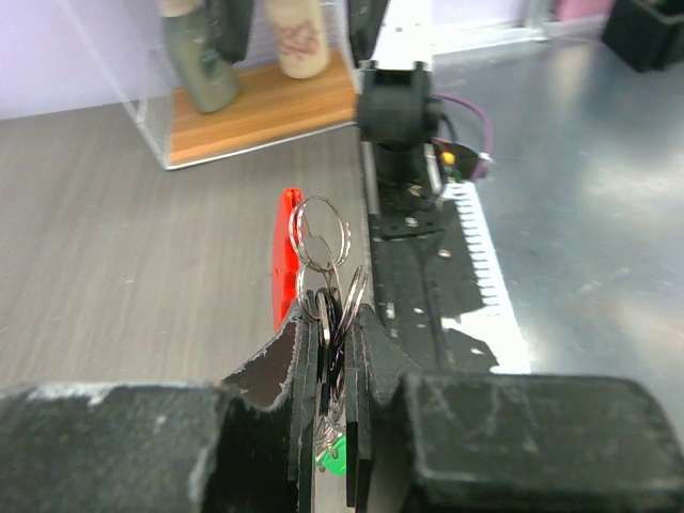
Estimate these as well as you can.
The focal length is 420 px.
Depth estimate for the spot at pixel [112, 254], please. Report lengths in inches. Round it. approximately 21 inches
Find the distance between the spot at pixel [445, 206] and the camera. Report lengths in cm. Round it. approximately 50 centimetres
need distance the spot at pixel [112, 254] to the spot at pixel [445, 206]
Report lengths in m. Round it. approximately 0.42 metres
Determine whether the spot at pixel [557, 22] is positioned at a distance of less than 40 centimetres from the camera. no
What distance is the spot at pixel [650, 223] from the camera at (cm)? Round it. approximately 45 centimetres
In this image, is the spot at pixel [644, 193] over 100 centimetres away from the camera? no
